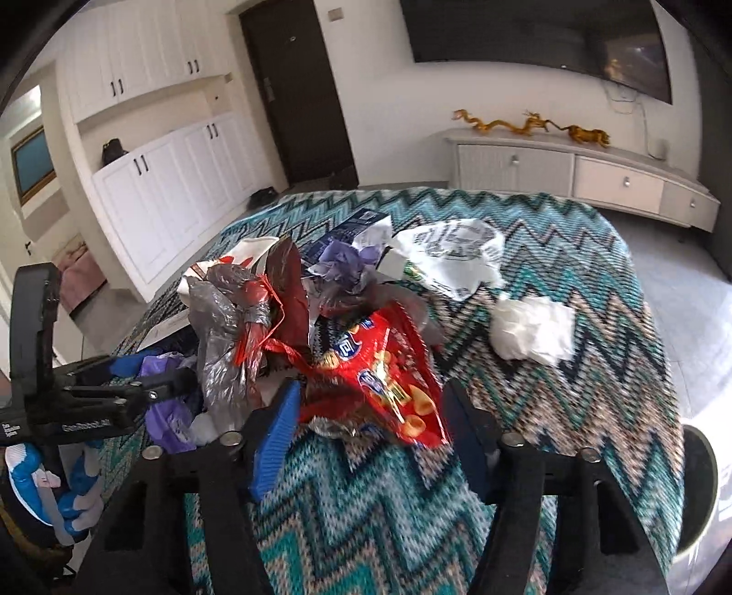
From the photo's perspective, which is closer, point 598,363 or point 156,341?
point 598,363

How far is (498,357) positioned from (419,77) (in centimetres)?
158.0

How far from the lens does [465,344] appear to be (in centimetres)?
19.2

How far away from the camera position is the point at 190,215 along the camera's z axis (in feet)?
5.59

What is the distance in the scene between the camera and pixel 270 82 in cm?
179.6

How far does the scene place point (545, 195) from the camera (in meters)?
0.32

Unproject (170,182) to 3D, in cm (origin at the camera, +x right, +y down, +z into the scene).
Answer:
(-141.7, -91.4, 146.8)

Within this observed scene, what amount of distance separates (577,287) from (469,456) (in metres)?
0.21

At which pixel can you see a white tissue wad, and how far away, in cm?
[531, 330], 15.4 cm

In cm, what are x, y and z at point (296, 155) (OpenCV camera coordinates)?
(-69.9, -146.7, 229.2)

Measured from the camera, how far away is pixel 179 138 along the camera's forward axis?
4.624ft

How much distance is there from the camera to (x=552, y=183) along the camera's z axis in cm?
105.0

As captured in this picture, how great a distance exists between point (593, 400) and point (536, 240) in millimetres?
195

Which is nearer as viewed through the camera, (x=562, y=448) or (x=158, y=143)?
(x=562, y=448)

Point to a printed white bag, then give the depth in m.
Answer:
(453, 256), 0.218 m

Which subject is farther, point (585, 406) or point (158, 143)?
point (158, 143)

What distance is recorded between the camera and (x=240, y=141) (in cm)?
195.8

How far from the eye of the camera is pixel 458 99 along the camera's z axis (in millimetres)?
1121

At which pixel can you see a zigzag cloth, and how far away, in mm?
(572, 412), 133 mm

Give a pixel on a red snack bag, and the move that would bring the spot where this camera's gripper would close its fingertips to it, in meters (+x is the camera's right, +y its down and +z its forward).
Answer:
(389, 366), offset (0.008, -0.008, 0.016)

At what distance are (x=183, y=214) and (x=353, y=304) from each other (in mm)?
2086
